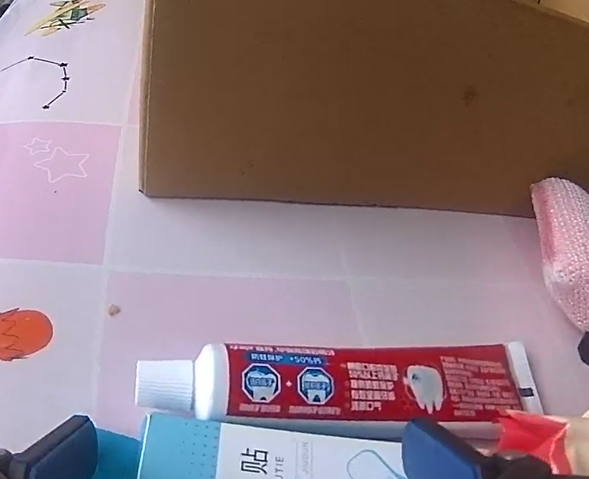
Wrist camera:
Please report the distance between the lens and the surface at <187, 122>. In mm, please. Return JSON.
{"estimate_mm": 213}
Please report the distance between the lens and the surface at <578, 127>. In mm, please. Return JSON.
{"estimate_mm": 243}
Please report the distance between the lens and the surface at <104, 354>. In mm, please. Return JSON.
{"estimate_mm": 179}
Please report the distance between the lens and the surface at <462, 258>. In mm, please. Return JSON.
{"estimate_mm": 249}
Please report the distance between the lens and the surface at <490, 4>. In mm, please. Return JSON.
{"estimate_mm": 195}
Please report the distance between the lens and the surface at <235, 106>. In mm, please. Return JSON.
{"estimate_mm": 211}
